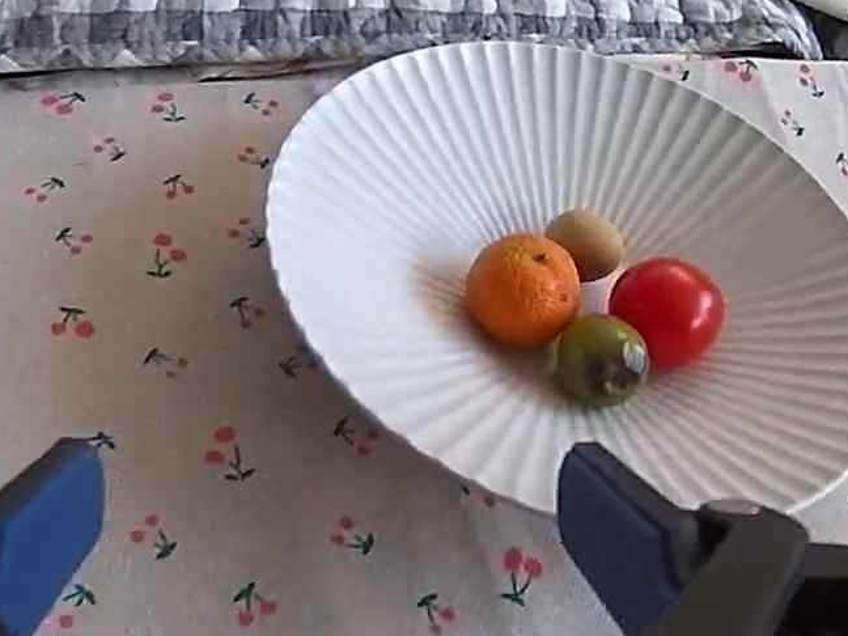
The green fruit located at (602,361) measures twenty-eight millimetres across.
The green fruit located at (602,361) appears at a camera distance of two hundred eighty-one millimetres.
From the viewpoint of this photo, the white ribbed plate located at (449,148) is three hundred fifty-two millimetres away.
distance from the red tomato located at (668,301) to the green fruit located at (602,361) is roughly thirty-five millimetres
